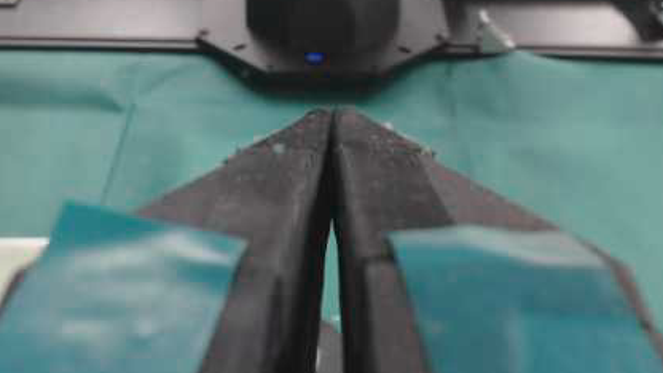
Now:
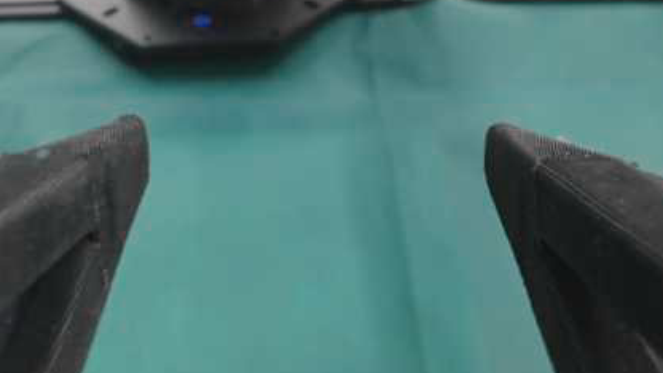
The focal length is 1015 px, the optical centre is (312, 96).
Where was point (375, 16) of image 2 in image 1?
[457, 64]
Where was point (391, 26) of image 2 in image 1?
[471, 73]
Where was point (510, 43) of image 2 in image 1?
[572, 90]
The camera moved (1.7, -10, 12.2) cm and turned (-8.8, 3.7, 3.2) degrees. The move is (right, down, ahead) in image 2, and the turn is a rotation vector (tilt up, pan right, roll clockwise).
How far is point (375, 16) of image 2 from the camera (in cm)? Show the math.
Same point in image 1: (457, 64)
Lens distortion: small
With the camera's turn undone = (457, 64) rotated by (8.8, -3.7, -3.2) degrees = (386, -100)
Disparity in y = -100 - 16 = -116 px
Pixels from centre = -100 - 96 = -196 px
Depth = (focal length * move down - pixels from centre * move ahead) / disparity = (1015 * (-10) - (-196) * 12.2) / (-116) = (-10150 - (-2391.2)) / (-116) = -7758.8 / (-116) = 66.9 cm
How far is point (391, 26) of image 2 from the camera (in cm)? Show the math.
Same point in image 1: (471, 73)
Lens distortion: small
With the camera's turn undone = (471, 73) rotated by (8.8, -3.7, -3.2) degrees = (400, -91)
Disparity in y = -91 - 26 = -117 px
Pixels from centre = -91 - 96 = -187 px
Depth = (focal length * move down - pixels from centre * move ahead) / disparity = (1015 * (-10) - (-187) * 12.2) / (-117) = (-10150 - (-2281.4)) / (-117) = -7868.6 / (-117) = 67.3 cm
